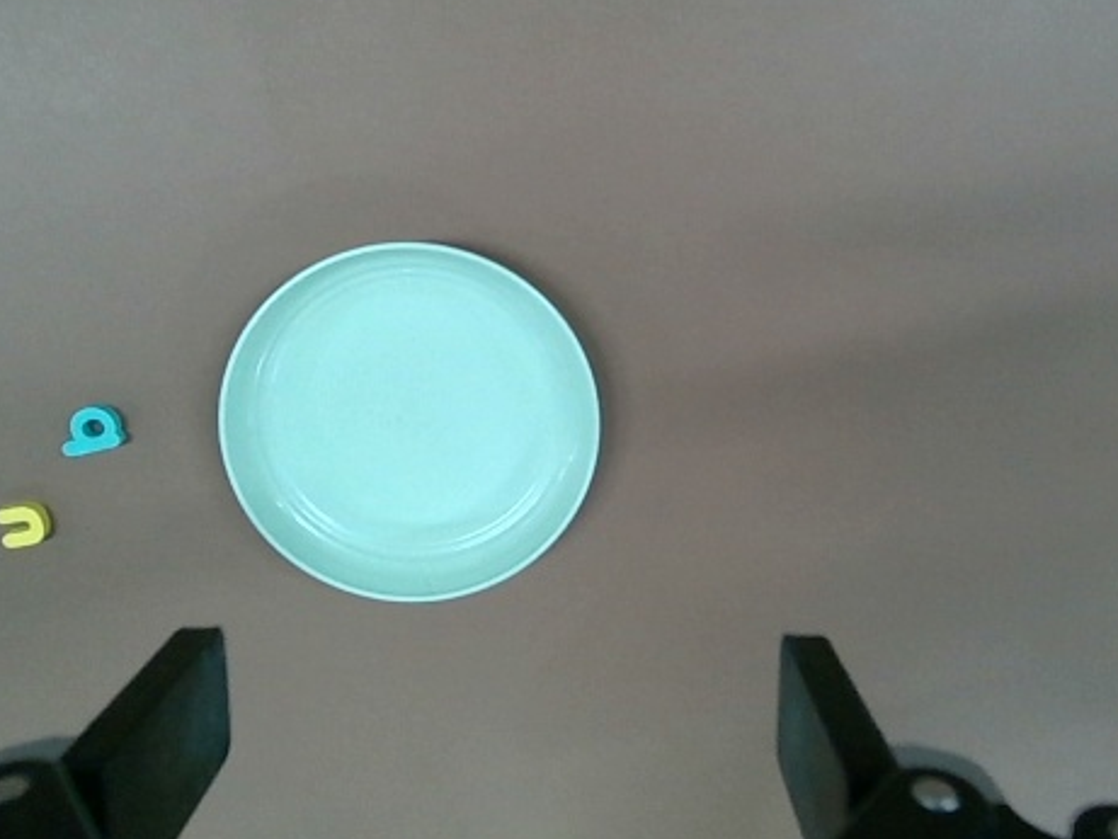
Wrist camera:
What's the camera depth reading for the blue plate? ~51.4 cm.
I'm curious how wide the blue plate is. ~19.8 cm.
